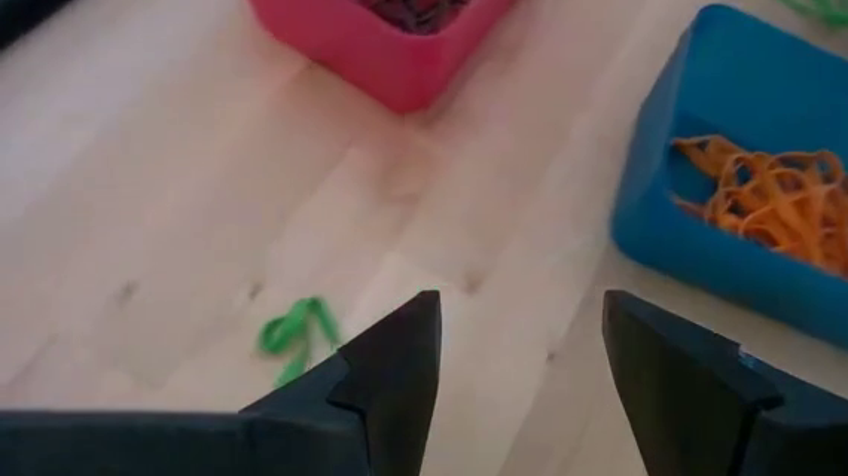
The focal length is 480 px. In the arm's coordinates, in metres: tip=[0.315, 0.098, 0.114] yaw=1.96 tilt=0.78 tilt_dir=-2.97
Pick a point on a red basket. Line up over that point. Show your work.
Red basket: pixel (390, 31)
Spot straight below the gripper: (449, 384)
Error right in the picture ≈ -0.037 m
Error up in the picture ≈ 0.128 m
Picture right, in the arm's axes = (cos(yaw), sin(yaw)) = (cos(1.96), sin(1.96)) = (-0.379, 0.925)
Picture up, in the arm's axes = (-sin(yaw), cos(yaw)) = (-0.925, -0.379)
Move = error right * picture right + error up * picture up = -0.037 * (-0.379, 0.925) + 0.128 * (-0.925, -0.379) = (-0.104, -0.083) m
Target = tip + move = (0.315, 0.098) + (-0.104, -0.083) = (0.211, 0.015) m
Length of the move = sqrt((-0.104)^2 + (-0.083)^2) = 0.133 m
Lined up already (within 0.02 m)? 0.133 >= 0.02, so no
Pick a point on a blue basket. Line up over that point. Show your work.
Blue basket: pixel (774, 201)
Spot straight below the gripper: (449, 384)
Error right in the picture ≈ 0.162 m
Error up in the picture ≈ 0.089 m
Picture right, in the arm's axes = (cos(yaw), sin(yaw)) = (cos(1.96), sin(1.96)) = (-0.379, 0.925)
Picture up, in the arm's axes = (-sin(yaw), cos(yaw)) = (-0.925, -0.379)
Move = error right * picture right + error up * picture up = 0.162 * (-0.379, 0.925) + 0.089 * (-0.925, -0.379) = (-0.144, 0.116) m
Target = tip + move = (0.315, 0.098) + (-0.144, 0.116) = (0.171, 0.214) m
Length of the move = sqrt((-0.144)^2 + 0.116^2) = 0.185 m
Lined up already (within 0.02 m)? 0.185 >= 0.02, so no
